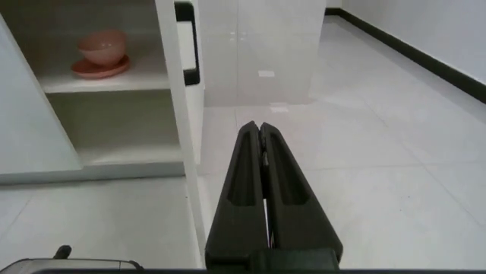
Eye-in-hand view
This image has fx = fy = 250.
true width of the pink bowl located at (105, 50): 14.5 cm.
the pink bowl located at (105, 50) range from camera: 73.3 cm.
